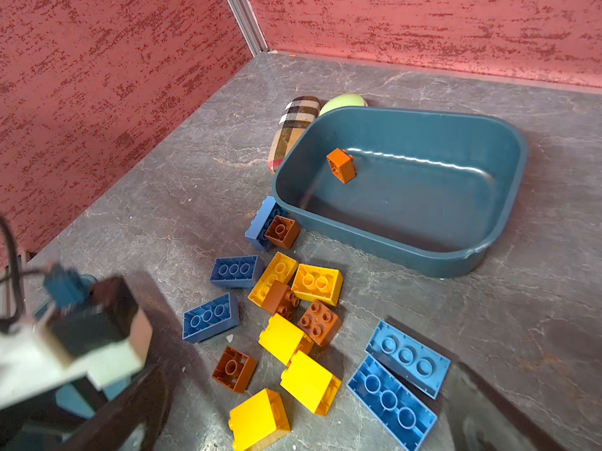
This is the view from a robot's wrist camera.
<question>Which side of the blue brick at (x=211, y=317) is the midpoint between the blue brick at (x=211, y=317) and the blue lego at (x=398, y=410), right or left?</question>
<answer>Right.</answer>
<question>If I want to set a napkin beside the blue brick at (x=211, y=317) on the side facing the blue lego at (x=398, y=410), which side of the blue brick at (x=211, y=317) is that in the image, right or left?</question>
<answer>Right.</answer>
